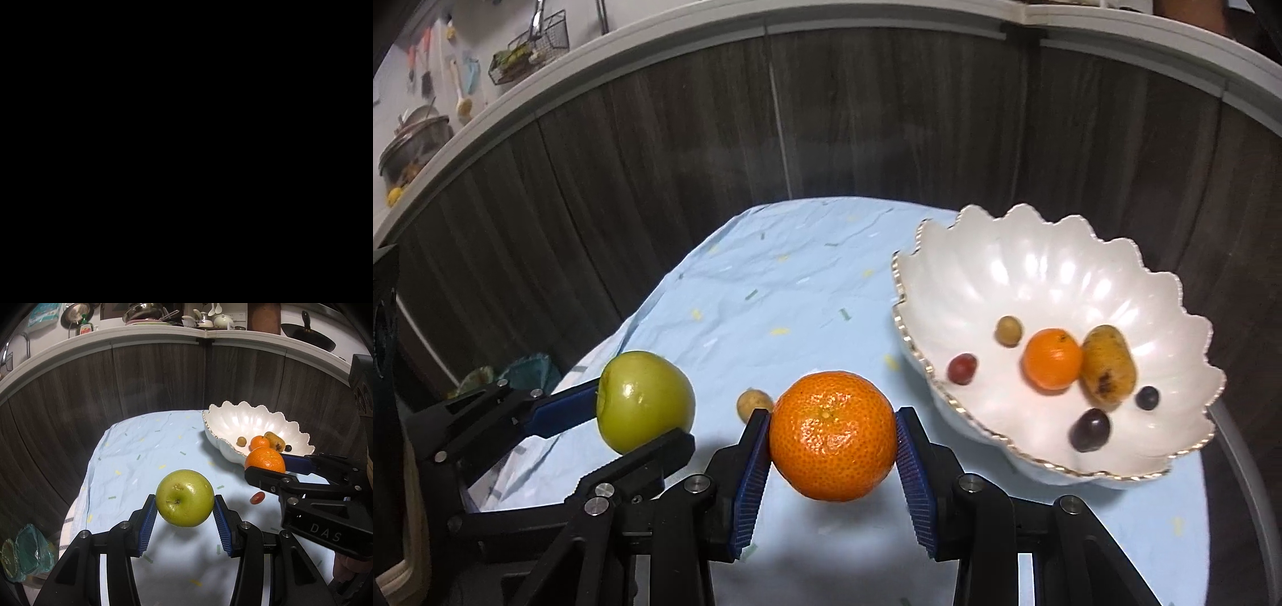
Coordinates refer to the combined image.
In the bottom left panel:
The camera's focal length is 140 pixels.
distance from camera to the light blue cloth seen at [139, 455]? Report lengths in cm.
Around 30.8 cm
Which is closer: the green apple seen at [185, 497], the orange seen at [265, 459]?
The green apple
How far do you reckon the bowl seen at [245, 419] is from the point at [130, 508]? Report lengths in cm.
Around 38.2 cm
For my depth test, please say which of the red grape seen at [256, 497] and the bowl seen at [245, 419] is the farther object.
The bowl
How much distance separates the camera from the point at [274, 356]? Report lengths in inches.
Around 13.2 in
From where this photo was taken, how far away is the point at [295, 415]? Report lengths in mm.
Around 398 mm
